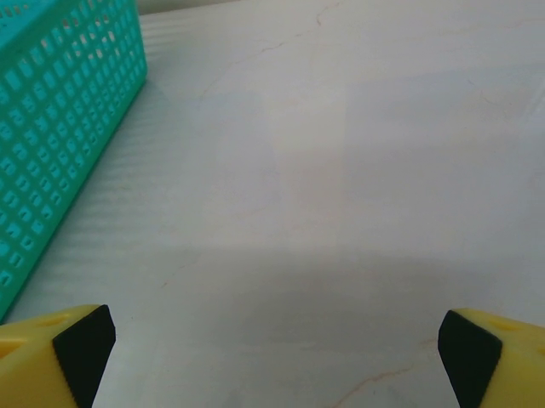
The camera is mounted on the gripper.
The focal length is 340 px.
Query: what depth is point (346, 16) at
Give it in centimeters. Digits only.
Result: 32.1
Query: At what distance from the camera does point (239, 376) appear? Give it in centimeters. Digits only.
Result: 14.6
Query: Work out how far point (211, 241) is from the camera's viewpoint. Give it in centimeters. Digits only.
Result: 19.0
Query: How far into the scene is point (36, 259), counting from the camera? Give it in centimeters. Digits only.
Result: 19.2
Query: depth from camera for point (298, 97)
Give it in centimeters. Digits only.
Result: 25.7
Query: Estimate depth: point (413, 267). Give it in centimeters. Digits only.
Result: 16.4
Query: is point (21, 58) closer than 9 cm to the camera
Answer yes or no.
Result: no
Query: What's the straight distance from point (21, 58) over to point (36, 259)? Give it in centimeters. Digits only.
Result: 10.9
